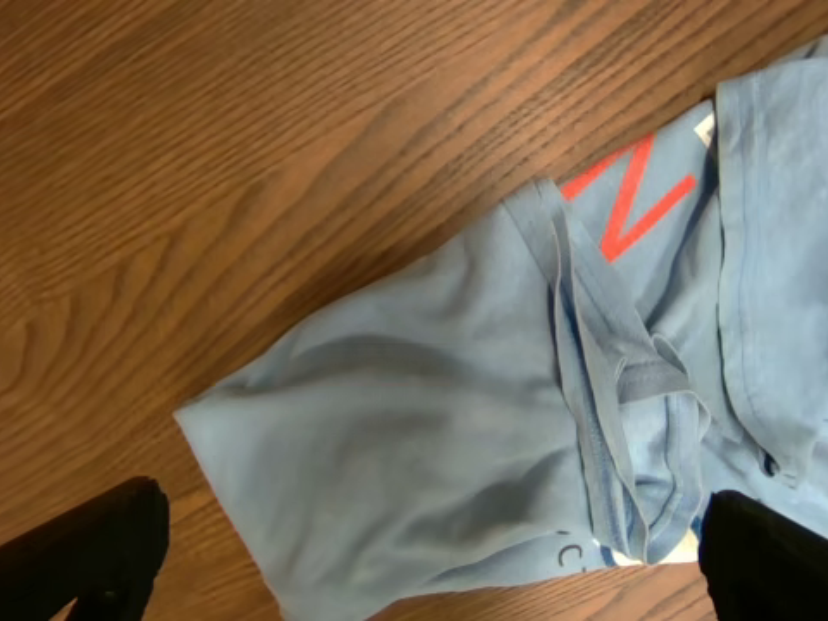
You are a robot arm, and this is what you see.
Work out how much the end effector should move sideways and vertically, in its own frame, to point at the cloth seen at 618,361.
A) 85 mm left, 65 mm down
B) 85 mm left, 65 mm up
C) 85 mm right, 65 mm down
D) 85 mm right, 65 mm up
C
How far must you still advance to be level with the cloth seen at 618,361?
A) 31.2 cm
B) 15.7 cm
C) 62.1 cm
B
